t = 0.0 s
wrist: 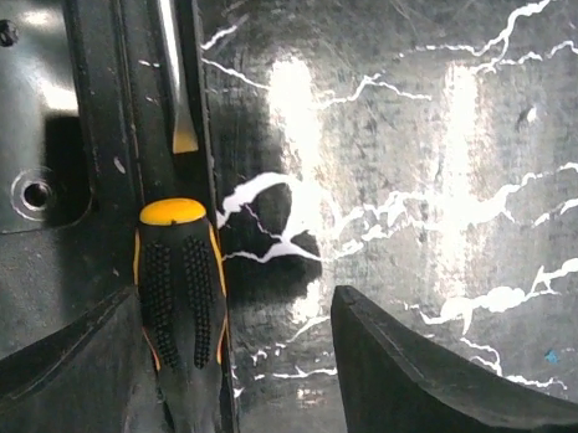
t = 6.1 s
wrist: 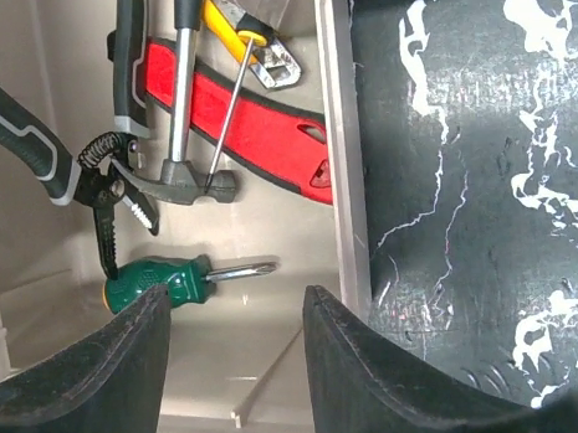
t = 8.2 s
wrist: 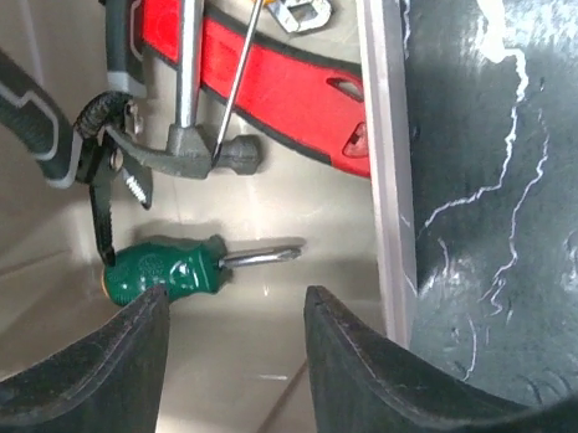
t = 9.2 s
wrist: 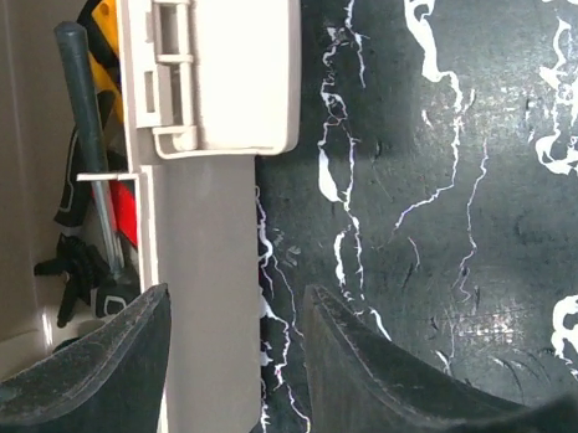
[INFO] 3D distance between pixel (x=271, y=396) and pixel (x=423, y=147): 6.4 inches
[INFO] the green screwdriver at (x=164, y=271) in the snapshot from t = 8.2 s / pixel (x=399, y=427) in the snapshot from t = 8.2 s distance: 7.8 inches
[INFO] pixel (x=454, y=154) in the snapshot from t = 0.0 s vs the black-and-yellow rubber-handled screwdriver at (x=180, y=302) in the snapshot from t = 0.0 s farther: Pixel (x=454, y=154) in the snapshot from t = 0.0 s
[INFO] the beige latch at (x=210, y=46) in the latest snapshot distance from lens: 7.2 inches
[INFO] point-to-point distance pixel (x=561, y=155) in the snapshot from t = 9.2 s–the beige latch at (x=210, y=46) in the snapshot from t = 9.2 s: 5.9 inches
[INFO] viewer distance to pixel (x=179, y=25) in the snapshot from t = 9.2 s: 7.2 inches
